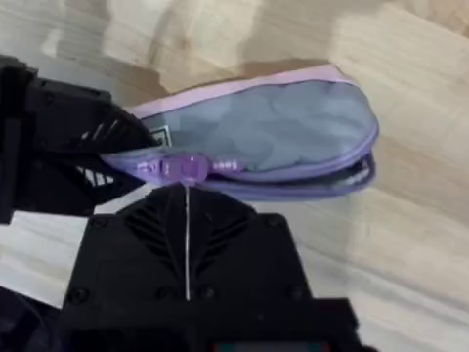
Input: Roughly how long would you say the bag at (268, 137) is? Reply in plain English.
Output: Measured along its longest side, the bag at (268, 137) is about 180 millimeters.
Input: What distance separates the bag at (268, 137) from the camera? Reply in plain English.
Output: The bag at (268, 137) appears at a camera distance of 248 millimeters.
